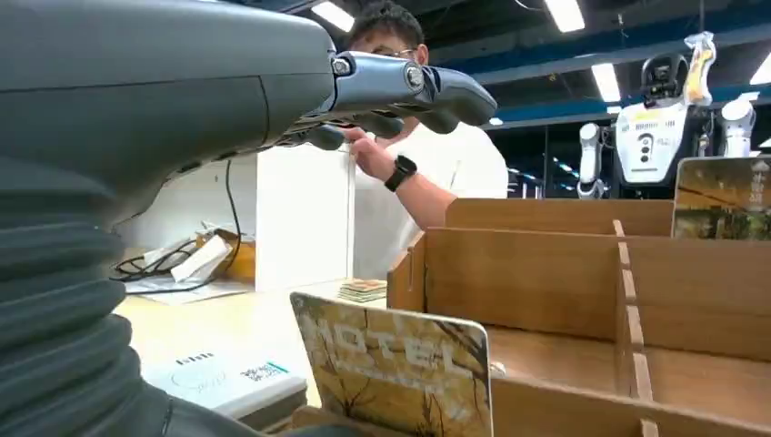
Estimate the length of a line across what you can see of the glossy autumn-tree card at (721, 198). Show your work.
Physical size: about 3.4 cm
Opposite edges: (721, 157), (721, 238)
Size in the image = 238 - 157 = 81 px
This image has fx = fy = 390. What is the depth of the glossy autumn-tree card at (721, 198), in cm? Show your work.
Depth = focal length * physical size / size in the image = 390 * 3.4 / 81 = 16.4 cm
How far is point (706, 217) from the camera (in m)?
0.164
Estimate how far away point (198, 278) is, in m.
0.588
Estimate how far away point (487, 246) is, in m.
0.207
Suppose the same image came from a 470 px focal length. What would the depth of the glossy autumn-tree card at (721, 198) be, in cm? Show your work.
Depth = focal length * physical size / size in the image = 470 * 3.4 / 81 = 19.7 cm
